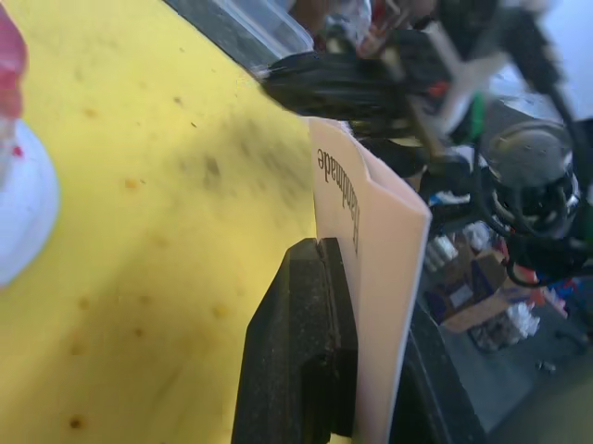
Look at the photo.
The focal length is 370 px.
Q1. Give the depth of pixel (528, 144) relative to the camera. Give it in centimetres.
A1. 26cm

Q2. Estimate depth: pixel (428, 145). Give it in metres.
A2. 0.19m

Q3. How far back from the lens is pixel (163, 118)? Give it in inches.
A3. 9in

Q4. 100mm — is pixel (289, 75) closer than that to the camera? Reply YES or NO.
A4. NO

